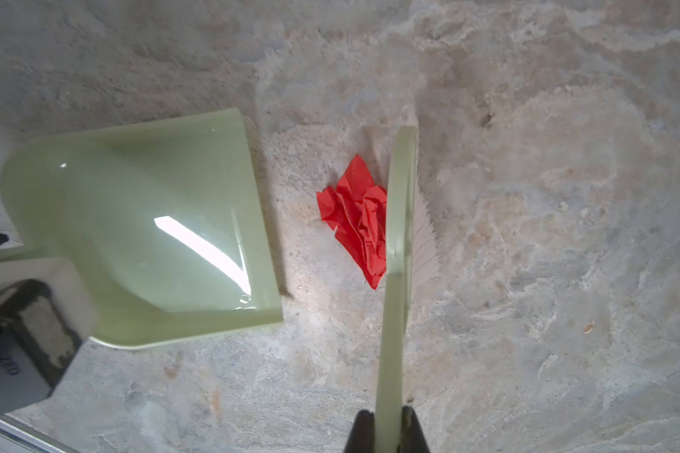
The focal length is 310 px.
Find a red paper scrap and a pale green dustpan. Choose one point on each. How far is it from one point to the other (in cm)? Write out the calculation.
Red paper scrap: at (358, 220), depth ≈ 20.9 cm
Pale green dustpan: at (151, 240), depth ≈ 20.9 cm
Difference across the image ≈ 13.9 cm
Depth difference = 20.9 - 20.9 = 0.0 cm
Distance = √(difference across the image² + depth difference²) = √(13.9² + 0.0²) = 13.9 cm
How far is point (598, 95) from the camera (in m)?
0.19
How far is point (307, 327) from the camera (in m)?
0.24
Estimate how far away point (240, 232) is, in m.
0.21
